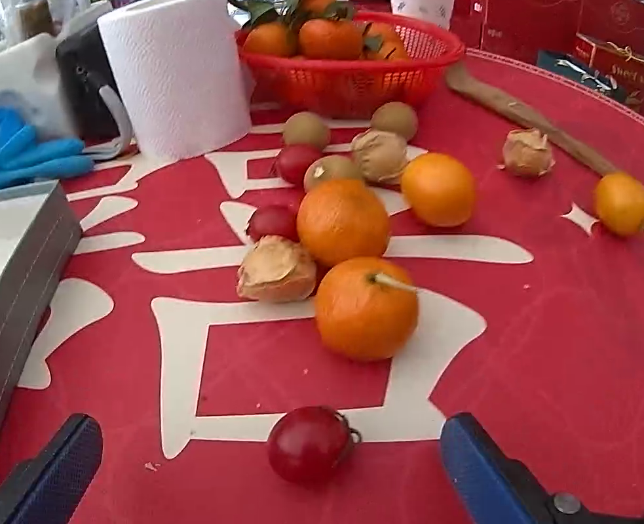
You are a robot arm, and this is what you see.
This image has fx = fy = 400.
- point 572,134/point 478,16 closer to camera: Point 572,134.
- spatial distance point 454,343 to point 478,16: 143.2 centimeters.
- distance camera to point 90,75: 20.6 centimeters.
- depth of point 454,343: 14.2 centimeters.
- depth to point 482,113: 27.4 centimeters.
